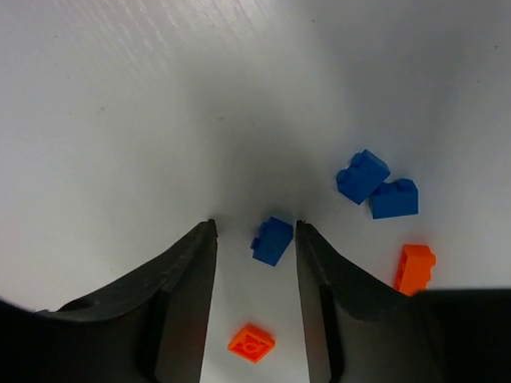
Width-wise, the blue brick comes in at 1.3 cm.
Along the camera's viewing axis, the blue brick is 14.9 cm out.
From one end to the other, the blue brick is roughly 1.8 cm.
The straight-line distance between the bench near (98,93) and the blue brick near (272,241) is 7.9 cm.
